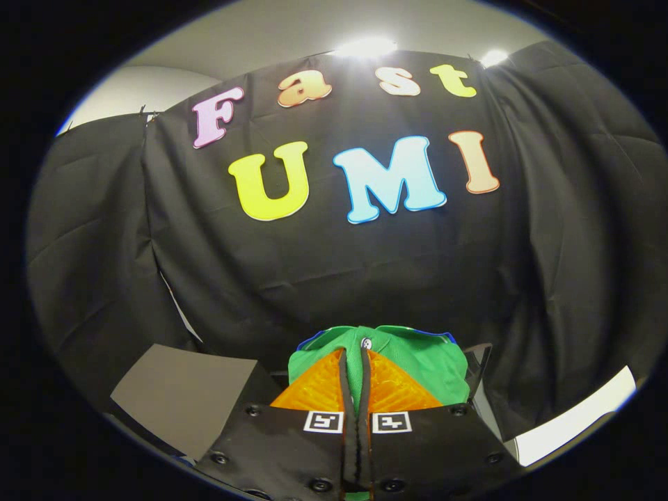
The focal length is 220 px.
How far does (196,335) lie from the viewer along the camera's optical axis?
88.9 cm

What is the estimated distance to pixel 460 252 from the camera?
75.4 cm

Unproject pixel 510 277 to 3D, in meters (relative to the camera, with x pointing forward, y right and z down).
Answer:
(0.777, 0.794, 0.139)

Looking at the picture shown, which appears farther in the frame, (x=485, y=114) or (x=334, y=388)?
(x=485, y=114)

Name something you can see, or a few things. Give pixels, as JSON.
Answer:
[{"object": "small white button", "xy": [366, 343]}, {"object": "flat grey panel", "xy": [186, 396]}, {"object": "bright white strip", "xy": [577, 417]}]

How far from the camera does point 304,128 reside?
72.8 centimetres

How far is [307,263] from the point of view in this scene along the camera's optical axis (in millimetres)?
830

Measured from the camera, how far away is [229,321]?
89.5 centimetres

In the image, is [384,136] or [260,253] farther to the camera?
[260,253]

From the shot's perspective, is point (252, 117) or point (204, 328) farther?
point (204, 328)

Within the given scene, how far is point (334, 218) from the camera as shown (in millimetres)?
789

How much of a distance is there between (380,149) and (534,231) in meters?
0.678

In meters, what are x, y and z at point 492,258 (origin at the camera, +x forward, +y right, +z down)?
(0.764, 0.658, 0.036)

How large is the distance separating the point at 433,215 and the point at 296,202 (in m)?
0.495

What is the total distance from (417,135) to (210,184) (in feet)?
2.709

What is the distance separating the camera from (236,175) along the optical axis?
0.777m

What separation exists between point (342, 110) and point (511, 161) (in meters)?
0.725

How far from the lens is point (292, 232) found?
0.817 m
